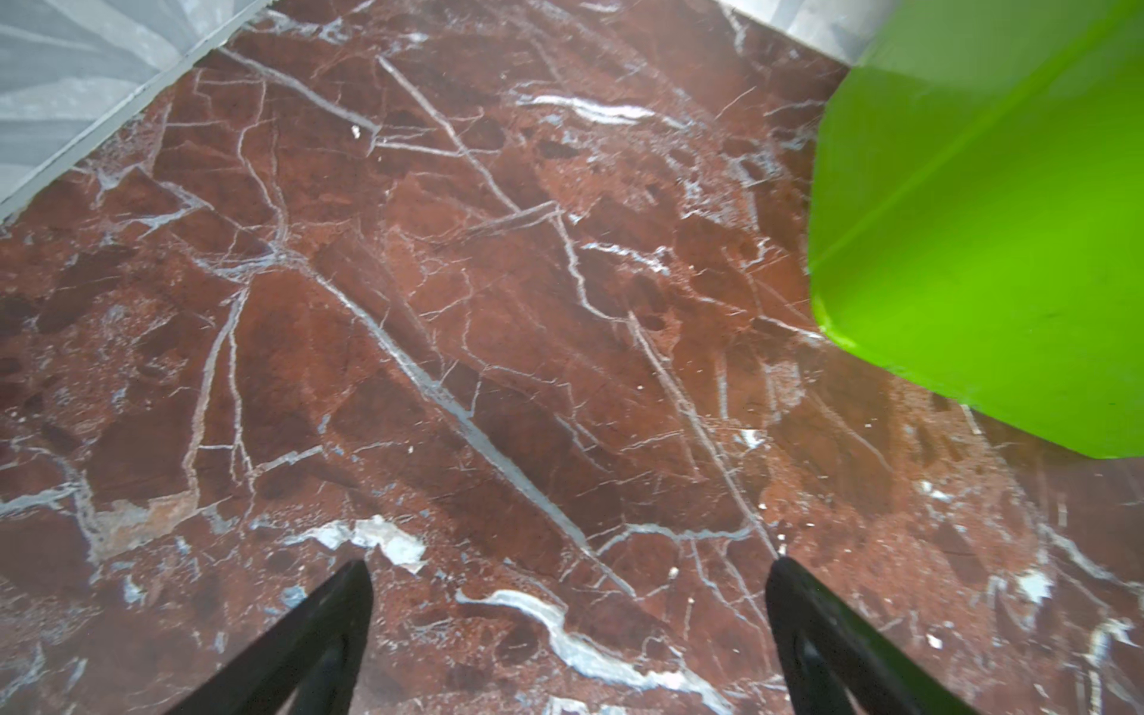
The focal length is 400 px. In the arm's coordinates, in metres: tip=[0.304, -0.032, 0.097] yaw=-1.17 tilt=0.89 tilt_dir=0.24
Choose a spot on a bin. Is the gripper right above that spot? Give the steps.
Bin: pixel (991, 248)
Where the gripper would land: (525, 568)
Offset right in the picture ≈ 0.179 m
Offset up in the picture ≈ 0.113 m
Picture right, in the arm's axes = (cos(yaw), sin(yaw)) = (cos(-1.17), sin(-1.17)) = (0.390, -0.921)
Picture up, in the arm's axes = (-sin(yaw), cos(yaw)) = (0.921, 0.390)
Move = offset right × picture right + offset up × picture up = 0.179 × (0.390, -0.921) + 0.113 × (0.921, 0.390) = (0.174, -0.121) m
Target = tip + move = (0.304, -0.032) + (0.174, -0.121) = (0.478, -0.153) m
Length of the move = √(0.174² + (-0.121)²) = 0.212 m
Lined up (within 0.02 m)? 0.212 ≥ 0.02, so no
